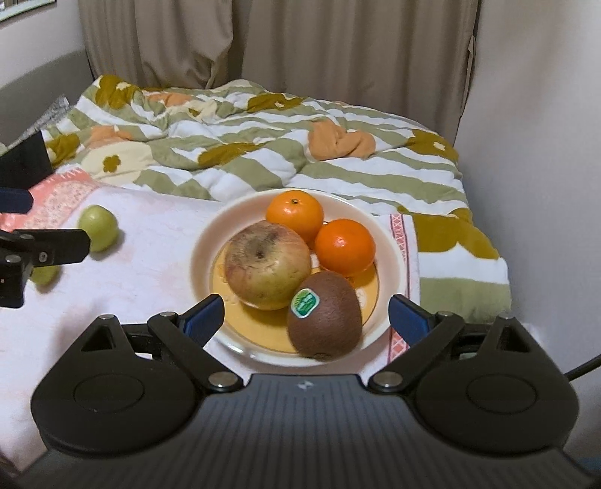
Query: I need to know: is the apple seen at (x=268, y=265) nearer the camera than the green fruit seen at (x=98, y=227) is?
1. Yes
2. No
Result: 1.
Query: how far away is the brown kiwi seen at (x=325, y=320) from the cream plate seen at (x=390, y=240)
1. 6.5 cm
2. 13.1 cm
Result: 2.
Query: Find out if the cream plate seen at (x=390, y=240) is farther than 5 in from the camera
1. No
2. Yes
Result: 2.
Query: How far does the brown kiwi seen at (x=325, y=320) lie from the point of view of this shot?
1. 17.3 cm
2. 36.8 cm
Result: 1.
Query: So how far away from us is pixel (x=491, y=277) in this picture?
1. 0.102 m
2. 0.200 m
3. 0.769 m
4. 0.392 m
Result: 4.
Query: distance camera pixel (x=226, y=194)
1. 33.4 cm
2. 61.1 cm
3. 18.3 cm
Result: 2.
